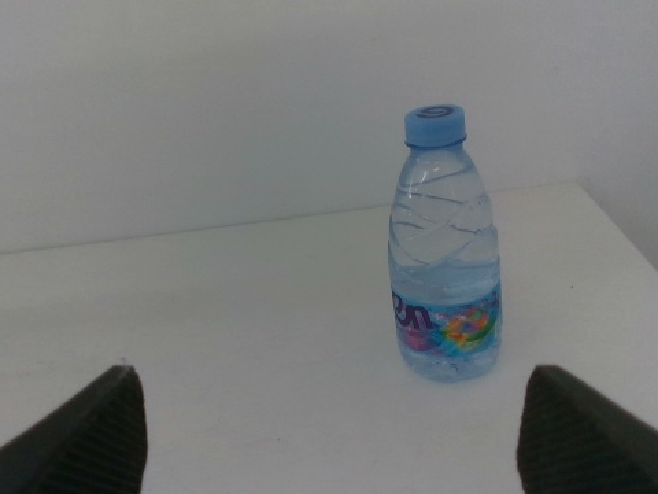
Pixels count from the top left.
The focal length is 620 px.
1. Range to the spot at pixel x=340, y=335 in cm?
44.3 cm
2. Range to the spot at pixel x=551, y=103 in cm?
57.8 cm
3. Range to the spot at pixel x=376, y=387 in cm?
39.0 cm
